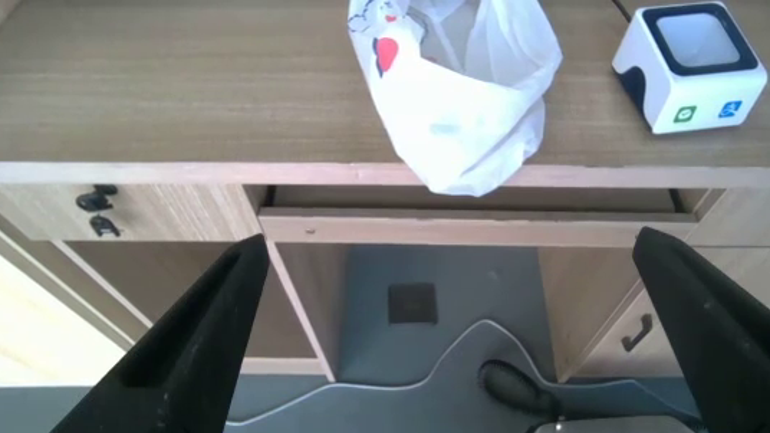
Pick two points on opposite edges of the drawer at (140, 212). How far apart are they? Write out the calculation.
Real span ≈ 28.5 cm
Opposite edges: (2, 212), (253, 212)
Span in the image = 253 - 2 = 251 px
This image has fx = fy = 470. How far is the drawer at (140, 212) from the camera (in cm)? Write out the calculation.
Depth = focal length * real span / span in the image = 470 * 28.5 / 251 = 53.4 cm
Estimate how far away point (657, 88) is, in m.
0.43
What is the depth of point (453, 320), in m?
1.12
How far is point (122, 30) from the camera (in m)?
0.56
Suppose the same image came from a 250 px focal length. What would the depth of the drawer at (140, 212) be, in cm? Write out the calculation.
Depth = focal length * real span / span in the image = 250 * 28.5 / 251 = 28.4 cm
